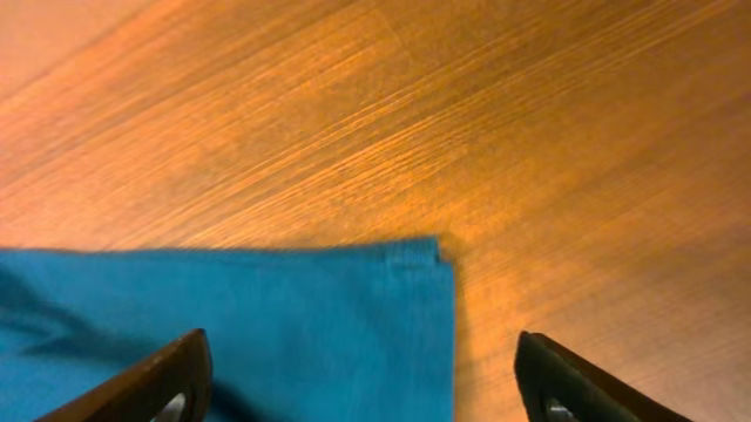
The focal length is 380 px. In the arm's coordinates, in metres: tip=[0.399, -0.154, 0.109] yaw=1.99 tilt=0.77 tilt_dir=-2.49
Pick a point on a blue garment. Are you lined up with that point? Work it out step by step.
Blue garment: pixel (326, 321)
Spot straight below the gripper: (420, 341)
Gap right in the picture ≈ -0.055 m
Gap up in the picture ≈ 0.010 m
Picture right, in the arm's axes = (cos(yaw), sin(yaw)) = (cos(1.99), sin(1.99)) = (-0.407, 0.913)
Picture up, in the arm's axes = (-sin(yaw), cos(yaw)) = (-0.913, -0.407)
Move = gap right · picture right + gap up · picture up = -0.055 · (-0.407, 0.913) + 0.010 · (-0.913, -0.407) = (0.013, -0.054) m
New position = tip + move = (0.399, -0.154) + (0.013, -0.054) = (0.412, -0.208) m
Length of the move = √(0.013² + (-0.054)²) = 0.056 m
Lined up (within 0.02 m)? 0.056 ≥ 0.02, so no
